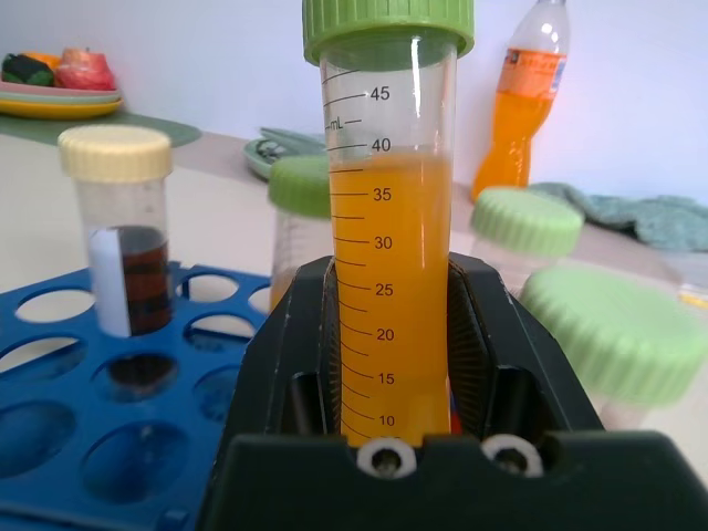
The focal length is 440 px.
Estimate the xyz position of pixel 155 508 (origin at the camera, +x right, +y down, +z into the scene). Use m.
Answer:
(-0.049, 0.061, 0.110)

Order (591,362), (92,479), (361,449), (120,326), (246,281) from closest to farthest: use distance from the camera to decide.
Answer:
(361,449) → (591,362) → (92,479) → (120,326) → (246,281)

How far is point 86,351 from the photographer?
0.507ft

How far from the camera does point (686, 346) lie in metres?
0.083

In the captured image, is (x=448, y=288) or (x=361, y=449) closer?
(x=361, y=449)

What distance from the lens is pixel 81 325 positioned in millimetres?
166

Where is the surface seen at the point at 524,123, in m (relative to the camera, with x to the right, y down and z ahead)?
(0.189, -0.157, 0.473)

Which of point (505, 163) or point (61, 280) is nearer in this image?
point (61, 280)

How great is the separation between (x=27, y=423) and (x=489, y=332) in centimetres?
13.8

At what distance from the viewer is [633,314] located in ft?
0.291

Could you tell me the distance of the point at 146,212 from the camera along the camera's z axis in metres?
0.143

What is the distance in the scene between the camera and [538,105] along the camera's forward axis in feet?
1.510

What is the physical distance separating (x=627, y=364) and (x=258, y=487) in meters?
0.068

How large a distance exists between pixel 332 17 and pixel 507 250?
3.84 inches

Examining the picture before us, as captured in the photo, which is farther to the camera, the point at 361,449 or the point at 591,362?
the point at 591,362

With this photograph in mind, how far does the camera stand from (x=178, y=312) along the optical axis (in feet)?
0.584

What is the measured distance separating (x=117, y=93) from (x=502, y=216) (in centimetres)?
68.0

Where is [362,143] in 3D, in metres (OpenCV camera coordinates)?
(0.002, -0.024, 0.085)

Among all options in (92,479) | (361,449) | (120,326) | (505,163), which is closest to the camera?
(361,449)

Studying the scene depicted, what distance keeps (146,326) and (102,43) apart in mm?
687

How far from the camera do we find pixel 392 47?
7.5cm

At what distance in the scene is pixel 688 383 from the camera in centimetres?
8.5

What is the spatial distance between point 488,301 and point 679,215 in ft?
1.766
